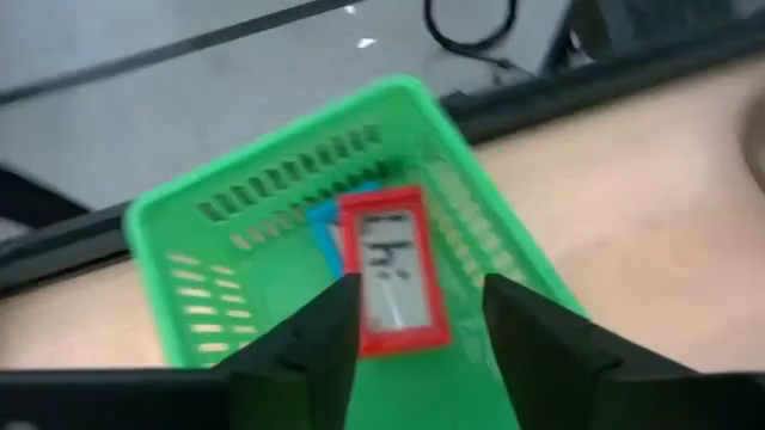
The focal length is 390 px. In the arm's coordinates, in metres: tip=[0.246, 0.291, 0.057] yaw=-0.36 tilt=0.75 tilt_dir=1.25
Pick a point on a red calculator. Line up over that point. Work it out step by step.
Red calculator: pixel (395, 268)
Going straight down, the gripper lands at: (417, 309)
Gap right in the picture ~ -0.008 m
Gap up in the picture ~ 0.015 m
Picture right, in the arm's axes = (cos(yaw), sin(yaw)) = (cos(-0.36), sin(-0.36)) = (0.936, -0.352)
Picture up, in the arm's axes = (-sin(yaw), cos(yaw)) = (0.352, 0.936)
Move = gap right * picture right + gap up * picture up = -0.008 * (0.936, -0.352) + 0.015 * (0.352, 0.936) = (-0.002, 0.017) m
Goal = tip + move = (0.246, 0.291) + (-0.002, 0.017) = (0.244, 0.308) m
Length of the move = sqrt((-0.002)**2 + 0.017**2) = 0.017 m
Lined up to begin with (within 0.02 m)? 0.017 < 0.02, so yes
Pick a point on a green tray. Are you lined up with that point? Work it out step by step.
Green tray: pixel (191, 215)
Going straight down, the gripper lands at: (417, 309)
Gap right in the picture ~ -0.085 m
Gap up in the picture ~ 0.033 m
Picture right, in the arm's axes = (cos(yaw), sin(yaw)) = (cos(-0.36), sin(-0.36)) = (0.936, -0.352)
Picture up, in the arm's axes = (-sin(yaw), cos(yaw)) = (0.352, 0.936)
Move = gap right * picture right + gap up * picture up = -0.085 * (0.936, -0.352) + 0.033 * (0.352, 0.936) = (-0.068, 0.061) m
Goal = tip + move = (0.246, 0.291) + (-0.068, 0.061) = (0.178, 0.352) m
Length of the move = sqrt((-0.068)**2 + 0.061**2) = 0.091 m
Lined up (within 0.02 m)? 0.091 >= 0.02, so no
